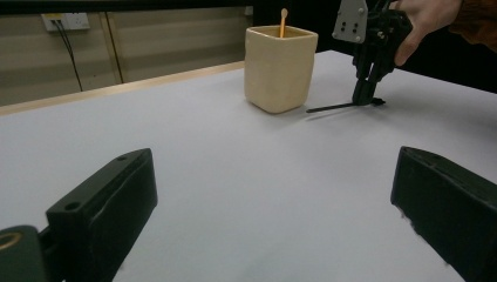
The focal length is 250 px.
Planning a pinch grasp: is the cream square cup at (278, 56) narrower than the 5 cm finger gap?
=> no
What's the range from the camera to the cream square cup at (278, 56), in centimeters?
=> ~32.7 cm
